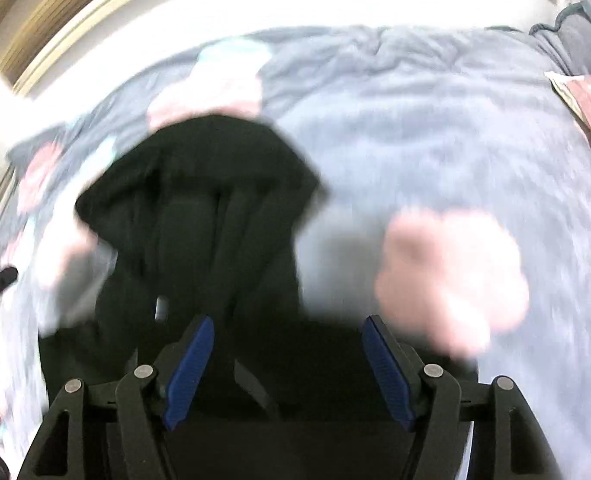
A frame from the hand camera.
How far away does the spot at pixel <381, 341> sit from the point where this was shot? It's roughly 9.3 centimetres from the lens.
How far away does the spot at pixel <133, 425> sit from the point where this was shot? It's roughly 4.7 centimetres from the lens.
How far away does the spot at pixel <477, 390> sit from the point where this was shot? It's roughly 6.5 centimetres from the lens.
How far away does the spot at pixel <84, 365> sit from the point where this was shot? It's roughly 21.4 centimetres from the lens.
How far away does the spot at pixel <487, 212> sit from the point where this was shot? It's roughly 21.4 centimetres from the lens.
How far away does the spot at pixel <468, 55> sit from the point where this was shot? It's roughly 28.3 centimetres from the lens.
